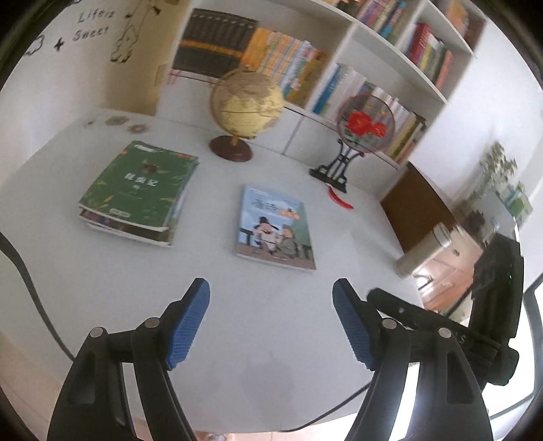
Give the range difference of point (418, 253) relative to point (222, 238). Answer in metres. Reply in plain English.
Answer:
Depth-wise, point (418, 253) exceeds point (222, 238) by 0.11 m.
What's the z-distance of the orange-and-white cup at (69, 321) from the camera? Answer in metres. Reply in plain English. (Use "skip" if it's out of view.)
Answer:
skip
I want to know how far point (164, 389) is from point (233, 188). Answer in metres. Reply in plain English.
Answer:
In the real scene, point (164, 389) and point (233, 188) are separated by 0.48 m, point to point.
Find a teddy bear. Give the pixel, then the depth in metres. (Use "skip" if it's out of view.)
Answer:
skip
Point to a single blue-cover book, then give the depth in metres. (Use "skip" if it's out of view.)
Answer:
(273, 227), 0.45 m
